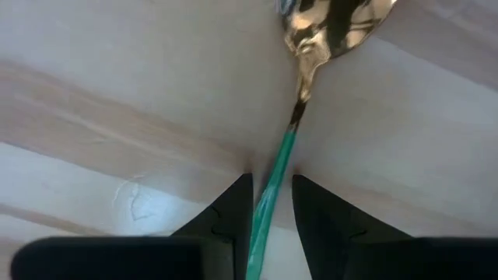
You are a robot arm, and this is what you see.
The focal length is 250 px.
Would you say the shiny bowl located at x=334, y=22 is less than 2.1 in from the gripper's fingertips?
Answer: nope
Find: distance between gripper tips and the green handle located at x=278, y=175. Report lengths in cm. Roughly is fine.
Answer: Close to 1 cm.
